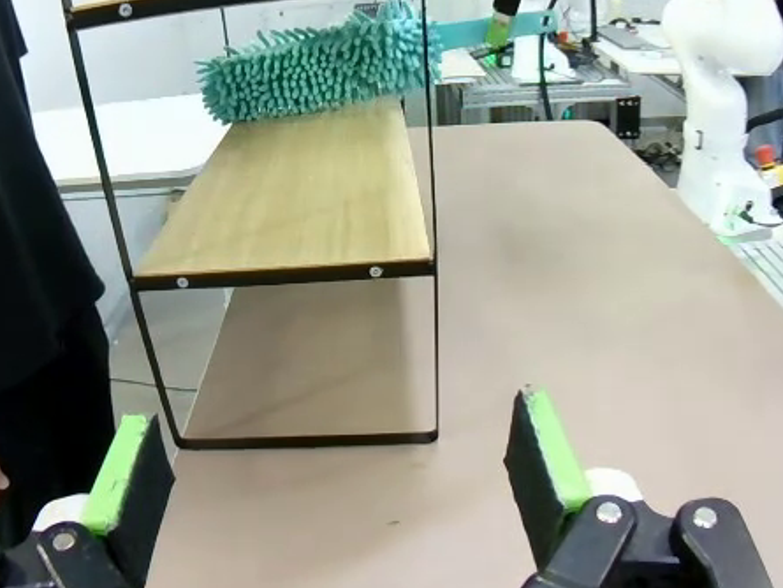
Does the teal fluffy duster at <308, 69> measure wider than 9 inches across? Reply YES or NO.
NO
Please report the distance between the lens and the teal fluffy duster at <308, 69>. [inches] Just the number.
27
